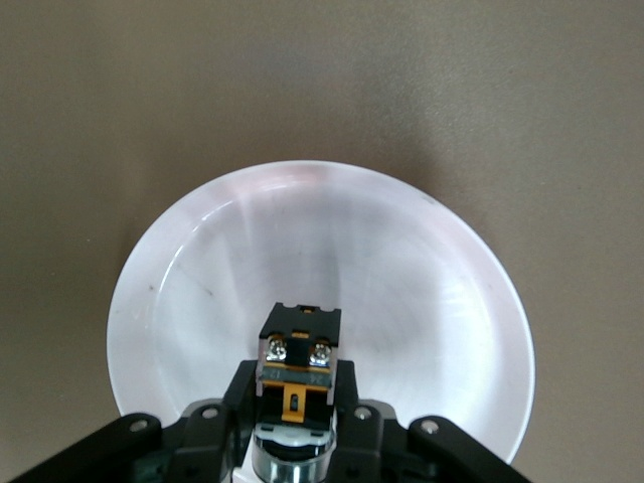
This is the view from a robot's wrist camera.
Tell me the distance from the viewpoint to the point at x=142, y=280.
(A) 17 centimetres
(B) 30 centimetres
(A) 17 centimetres
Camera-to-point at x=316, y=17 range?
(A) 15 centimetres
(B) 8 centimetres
(A) 15 centimetres
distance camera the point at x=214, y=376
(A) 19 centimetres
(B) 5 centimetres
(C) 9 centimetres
(A) 19 centimetres
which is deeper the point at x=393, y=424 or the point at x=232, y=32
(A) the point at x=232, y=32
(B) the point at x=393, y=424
(A) the point at x=232, y=32
